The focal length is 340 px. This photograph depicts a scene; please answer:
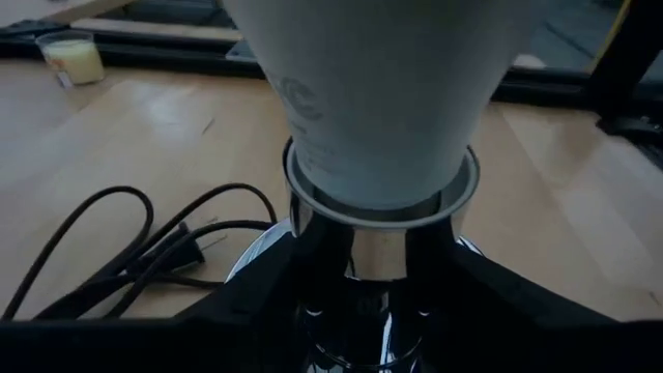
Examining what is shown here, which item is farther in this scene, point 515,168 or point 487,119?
point 487,119

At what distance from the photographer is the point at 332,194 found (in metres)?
0.074

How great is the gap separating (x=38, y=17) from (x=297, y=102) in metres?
0.698

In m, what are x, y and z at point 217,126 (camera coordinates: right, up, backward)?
(-0.110, 0.059, -0.314)

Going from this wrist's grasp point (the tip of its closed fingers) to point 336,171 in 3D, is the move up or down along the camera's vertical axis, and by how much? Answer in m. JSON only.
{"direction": "up", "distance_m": 0.023}

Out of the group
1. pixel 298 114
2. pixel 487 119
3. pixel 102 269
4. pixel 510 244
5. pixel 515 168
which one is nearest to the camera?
pixel 298 114

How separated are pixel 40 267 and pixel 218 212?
3.93 inches

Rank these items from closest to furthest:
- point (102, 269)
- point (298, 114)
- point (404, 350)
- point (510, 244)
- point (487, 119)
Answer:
point (298, 114), point (404, 350), point (102, 269), point (510, 244), point (487, 119)

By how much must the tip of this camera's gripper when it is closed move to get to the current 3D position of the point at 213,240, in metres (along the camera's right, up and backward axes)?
(-0.088, -0.014, -0.108)

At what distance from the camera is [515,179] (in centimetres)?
27.8

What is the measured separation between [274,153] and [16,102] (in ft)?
0.891

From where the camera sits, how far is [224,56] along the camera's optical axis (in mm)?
396

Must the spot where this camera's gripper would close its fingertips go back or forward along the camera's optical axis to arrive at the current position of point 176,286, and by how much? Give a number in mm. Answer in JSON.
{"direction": "forward", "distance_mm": 83}

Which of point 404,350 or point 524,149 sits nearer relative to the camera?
point 404,350

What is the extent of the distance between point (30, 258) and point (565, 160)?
0.412 metres

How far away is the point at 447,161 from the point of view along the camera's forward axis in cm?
6.8

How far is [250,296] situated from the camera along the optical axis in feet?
0.212

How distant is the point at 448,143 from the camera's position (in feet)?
0.208

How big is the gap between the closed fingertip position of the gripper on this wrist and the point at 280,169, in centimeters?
17.4

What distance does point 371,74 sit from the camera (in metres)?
0.049

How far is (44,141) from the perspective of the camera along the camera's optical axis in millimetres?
282

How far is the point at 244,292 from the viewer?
0.216 ft

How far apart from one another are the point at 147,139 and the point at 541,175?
13.47 inches

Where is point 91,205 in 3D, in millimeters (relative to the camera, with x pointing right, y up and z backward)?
(-167, -11, -229)

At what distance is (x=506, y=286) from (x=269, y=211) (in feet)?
0.596

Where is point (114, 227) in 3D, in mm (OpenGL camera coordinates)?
(-143, -24, -217)

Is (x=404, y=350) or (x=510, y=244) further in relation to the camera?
(x=510, y=244)
